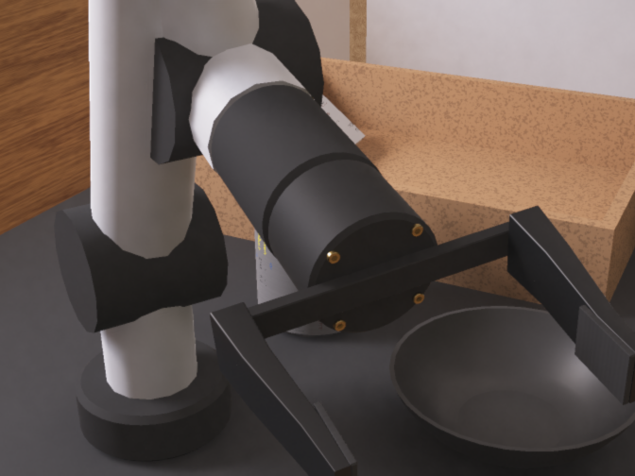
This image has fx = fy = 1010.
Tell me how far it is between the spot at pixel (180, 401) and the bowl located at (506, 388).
About 221 mm
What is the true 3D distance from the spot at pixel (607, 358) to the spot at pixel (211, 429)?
About 349 mm
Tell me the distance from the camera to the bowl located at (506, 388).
About 683 mm
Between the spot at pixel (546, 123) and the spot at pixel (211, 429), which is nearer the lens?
The spot at pixel (211, 429)
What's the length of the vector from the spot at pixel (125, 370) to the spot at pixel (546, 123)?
About 579 mm
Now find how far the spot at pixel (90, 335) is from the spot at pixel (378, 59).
About 843 mm
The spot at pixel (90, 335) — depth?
About 757 mm
